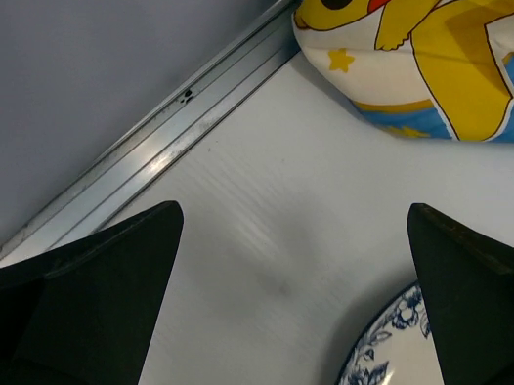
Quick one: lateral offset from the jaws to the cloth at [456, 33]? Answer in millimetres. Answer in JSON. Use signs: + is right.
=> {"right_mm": 97}
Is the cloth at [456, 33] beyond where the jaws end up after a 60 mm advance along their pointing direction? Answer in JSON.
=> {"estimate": true}
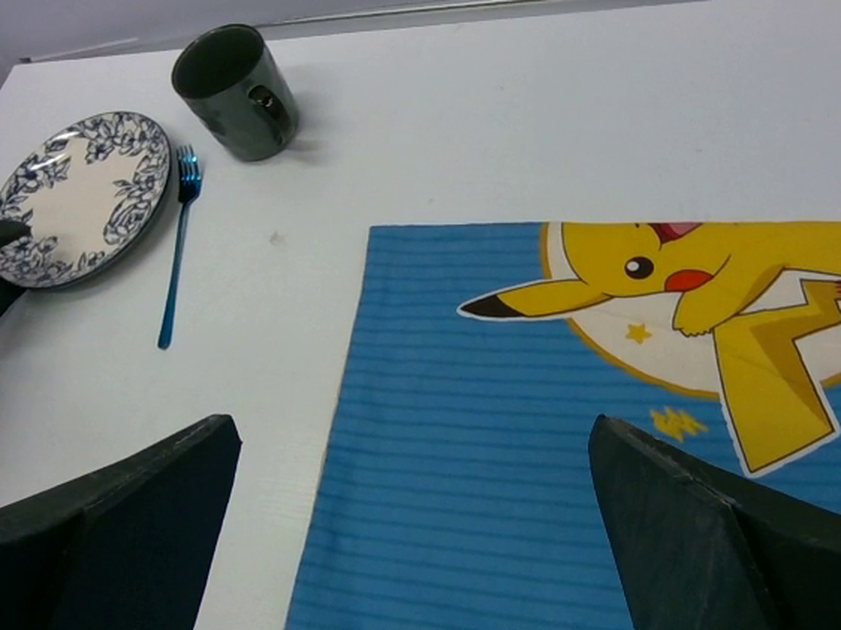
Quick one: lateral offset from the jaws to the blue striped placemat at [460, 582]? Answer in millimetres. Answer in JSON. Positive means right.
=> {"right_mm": 31}
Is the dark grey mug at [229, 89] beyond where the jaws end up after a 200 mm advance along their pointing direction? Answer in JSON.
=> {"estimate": true}
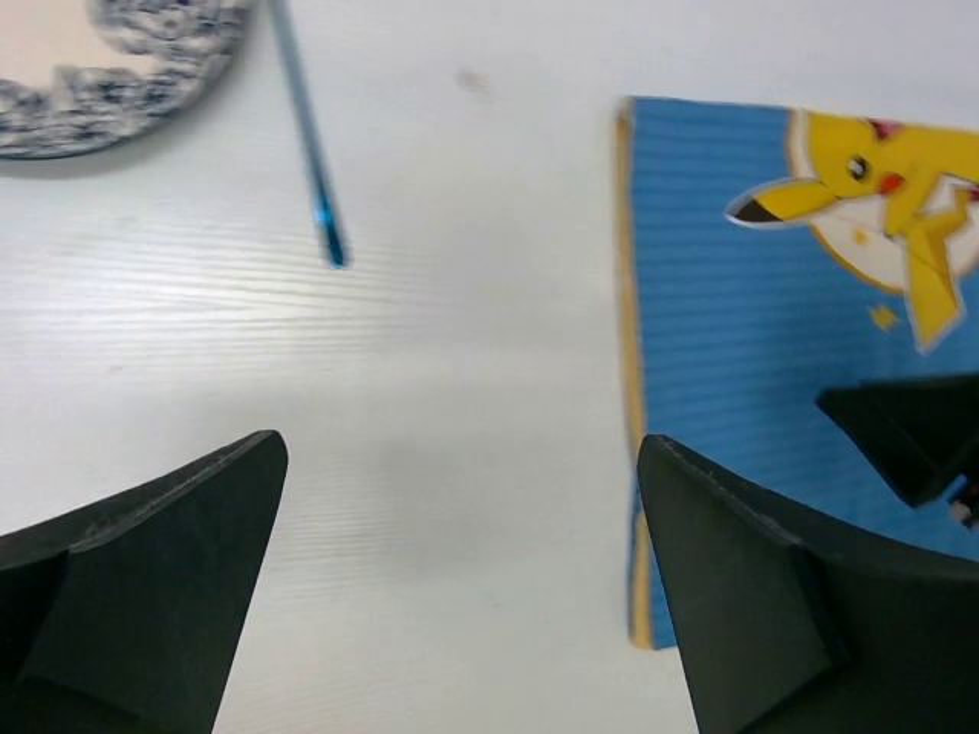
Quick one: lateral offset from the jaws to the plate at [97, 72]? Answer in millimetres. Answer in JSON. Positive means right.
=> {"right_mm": -182}
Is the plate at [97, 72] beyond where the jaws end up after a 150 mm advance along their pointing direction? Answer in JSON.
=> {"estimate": true}
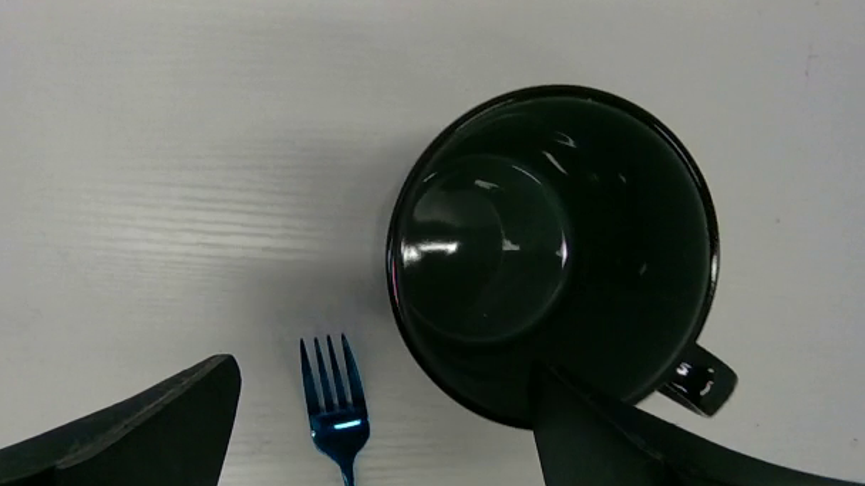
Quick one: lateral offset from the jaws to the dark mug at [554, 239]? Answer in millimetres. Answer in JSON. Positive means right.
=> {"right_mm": 65}
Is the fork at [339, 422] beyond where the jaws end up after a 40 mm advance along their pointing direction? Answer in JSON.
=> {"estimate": false}
